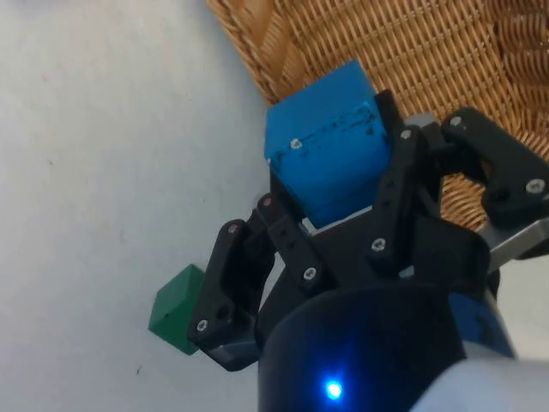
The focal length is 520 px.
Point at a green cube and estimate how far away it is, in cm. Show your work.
Location: (176, 299)
Opposite edges: (172, 345), (178, 273)
Apparent span = sqrt((178 - 172)**2 + (345 - 273)**2) = 72 px
Actual span ~ 6.4 cm
Depth = focal length * actual span / apparent span = 520 * 6.4 / 72 = 46.2 cm
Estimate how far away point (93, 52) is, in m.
0.379
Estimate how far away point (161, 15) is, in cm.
36.7
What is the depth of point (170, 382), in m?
0.567
